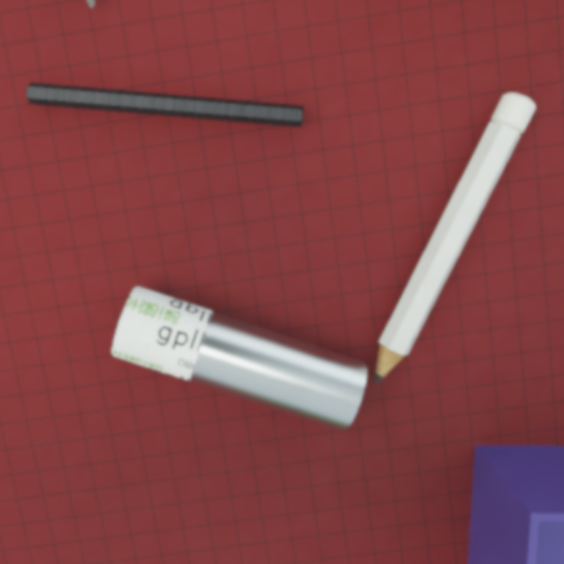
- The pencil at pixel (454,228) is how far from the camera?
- ~0.186 metres.
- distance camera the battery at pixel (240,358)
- ~0.177 metres.
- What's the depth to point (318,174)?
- ~0.191 metres.
